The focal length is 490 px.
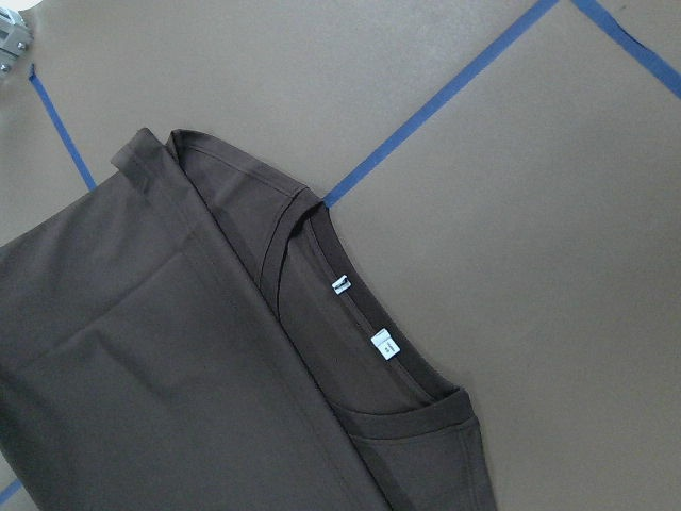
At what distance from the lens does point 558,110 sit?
0.32 meters

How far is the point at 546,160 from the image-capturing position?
31.9 cm

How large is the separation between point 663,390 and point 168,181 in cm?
40.2

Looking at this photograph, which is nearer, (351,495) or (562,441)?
(562,441)

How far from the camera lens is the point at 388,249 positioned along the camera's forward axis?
35.3 cm

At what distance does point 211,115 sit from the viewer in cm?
43.0

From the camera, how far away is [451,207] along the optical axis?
34.0 centimetres

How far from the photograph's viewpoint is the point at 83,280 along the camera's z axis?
0.47 metres

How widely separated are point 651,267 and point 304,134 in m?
0.26

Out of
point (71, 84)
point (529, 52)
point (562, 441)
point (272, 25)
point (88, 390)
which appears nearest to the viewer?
point (562, 441)

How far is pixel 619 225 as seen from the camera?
0.30 m

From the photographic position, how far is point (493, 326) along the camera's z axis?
0.32 metres

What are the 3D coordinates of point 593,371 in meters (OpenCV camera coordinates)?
(0.151, 0.071, 0.296)

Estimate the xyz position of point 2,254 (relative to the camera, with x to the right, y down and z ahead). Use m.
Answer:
(-0.364, 0.001, 0.526)

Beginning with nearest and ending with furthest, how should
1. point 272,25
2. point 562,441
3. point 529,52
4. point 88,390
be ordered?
point 562,441, point 529,52, point 272,25, point 88,390

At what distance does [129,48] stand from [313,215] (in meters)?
0.27

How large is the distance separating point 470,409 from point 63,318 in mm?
390

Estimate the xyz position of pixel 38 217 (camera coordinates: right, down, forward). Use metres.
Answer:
(-0.314, -0.038, 0.509)

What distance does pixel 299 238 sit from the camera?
1.249 ft

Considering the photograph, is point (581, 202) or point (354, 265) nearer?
point (581, 202)

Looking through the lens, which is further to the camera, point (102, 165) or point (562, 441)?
point (102, 165)

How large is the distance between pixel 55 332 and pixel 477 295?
40.4 cm

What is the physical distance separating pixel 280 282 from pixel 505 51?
232mm
